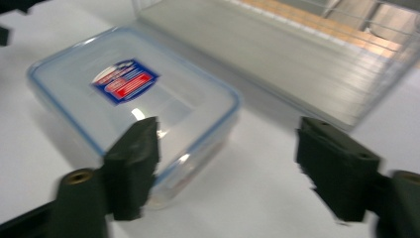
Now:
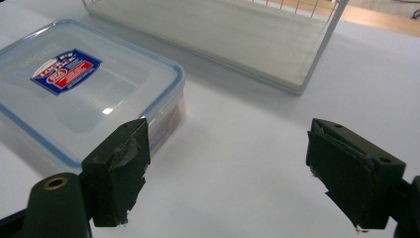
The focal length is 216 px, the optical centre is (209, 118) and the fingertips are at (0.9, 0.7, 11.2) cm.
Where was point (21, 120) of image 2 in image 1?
[79, 126]
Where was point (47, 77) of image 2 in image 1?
[105, 85]
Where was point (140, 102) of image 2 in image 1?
[196, 127]
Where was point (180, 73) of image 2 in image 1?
[237, 101]
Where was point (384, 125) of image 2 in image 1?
out of view
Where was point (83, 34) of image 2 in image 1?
[141, 44]
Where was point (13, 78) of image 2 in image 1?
[73, 82]
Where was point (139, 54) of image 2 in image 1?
[196, 73]
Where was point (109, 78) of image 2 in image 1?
[165, 96]
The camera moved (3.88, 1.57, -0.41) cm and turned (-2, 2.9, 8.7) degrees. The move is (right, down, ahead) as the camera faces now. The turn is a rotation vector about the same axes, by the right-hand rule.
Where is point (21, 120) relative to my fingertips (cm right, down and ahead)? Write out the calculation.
Same point in image 1: (79, 126)
Lens distortion: small
Corrected for the turn = (79, 126) rotated by (2, -2.9, -8.7) degrees = (66, 140)
Disparity in x = 66 − 21 = 45 px
Pixels from centre = 66 − 209 = -143 px
Depth = (focal length × move right − pixels from centre × move ahead) / disparity = (216 × 3.88 − (-143) × (-0.41)) / 45 = (838.08 − 58.63) / 45 = 779.45 / 45 = 17.3 cm
Right of the camera ≈ -15.3 cm
Down from the camera ≈ 0.1 cm
Offset = (right, down, depth) − fingertips = (-15.3, 0.1, 17.3) − (0.9, 0.7, 11.2) = (-16.2, -0.6, 6.1) cm
Between the fingers? no
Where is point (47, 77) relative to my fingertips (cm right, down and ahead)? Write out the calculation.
Same point in image 1: (105, 85)
Lens distortion: small
Corrected for the turn = (105, 85) rotated by (2, -2.9, -8.7) degrees = (86, 94)
Disparity in x = 86 − 47 = 39 px
Pixels from centre = 86 − 209 = -123 px
Depth = (focal length × move right − pixels from centre × move ahead) / disparity = (216 × 3.88 − (-123) × (-0.41)) / 39 = (838.08 − 50.43) / 39 = 787.65 / 39 = 20.2 cm
Right of the camera ≈ -15.4 cm
Down from the camera ≈ -3.9 cm
Offset = (right, down, depth) − fingertips = (-15.4, -3.9, 20.2) − (0.9, 0.7, 11.2) = (-16.3, -4.6, 9.0) cm
Between the fingers? no
